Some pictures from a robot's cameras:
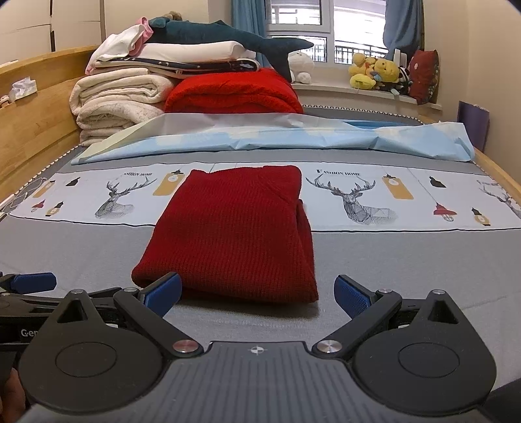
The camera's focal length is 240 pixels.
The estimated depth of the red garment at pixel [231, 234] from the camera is 0.339 m.
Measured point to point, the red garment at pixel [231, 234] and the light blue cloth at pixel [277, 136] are 0.618 m apart.
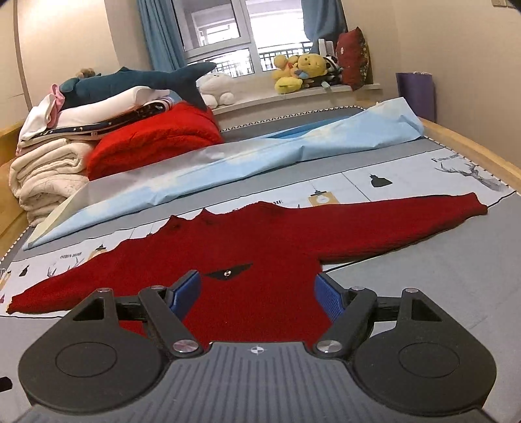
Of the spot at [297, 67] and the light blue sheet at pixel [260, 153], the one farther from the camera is the spot at [297, 67].
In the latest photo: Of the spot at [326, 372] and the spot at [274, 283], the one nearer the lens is the spot at [326, 372].
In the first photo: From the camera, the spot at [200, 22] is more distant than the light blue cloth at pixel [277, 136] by 0.228 m.
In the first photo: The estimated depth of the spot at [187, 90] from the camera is 0.853 m.
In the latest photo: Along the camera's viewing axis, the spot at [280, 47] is 1.782 m out.
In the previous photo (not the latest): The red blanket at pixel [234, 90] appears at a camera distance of 0.848 m.
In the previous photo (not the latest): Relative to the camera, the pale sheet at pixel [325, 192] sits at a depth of 0.567 m.
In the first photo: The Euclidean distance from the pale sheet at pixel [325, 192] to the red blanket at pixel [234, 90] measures 0.573 m.
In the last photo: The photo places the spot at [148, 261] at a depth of 0.478 m.
